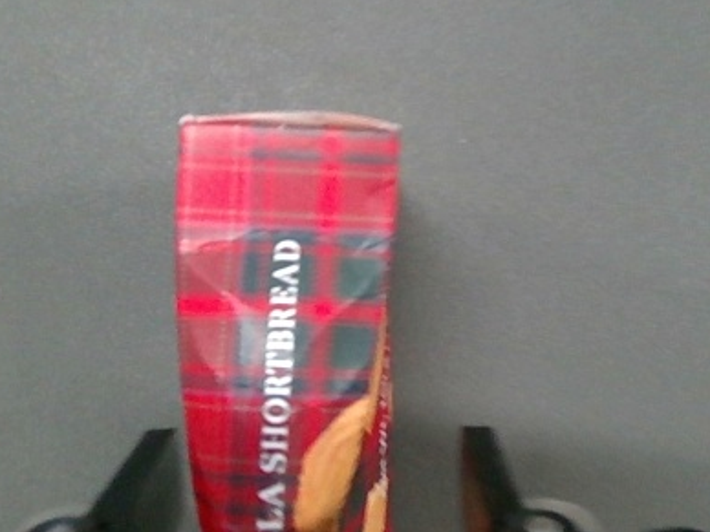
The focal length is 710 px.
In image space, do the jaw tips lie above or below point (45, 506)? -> above
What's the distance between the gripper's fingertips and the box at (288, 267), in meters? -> 0.062 m
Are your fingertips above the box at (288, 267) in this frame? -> no
